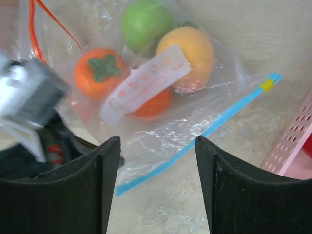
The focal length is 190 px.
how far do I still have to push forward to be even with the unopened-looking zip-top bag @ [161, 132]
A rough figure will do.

approximately 10cm

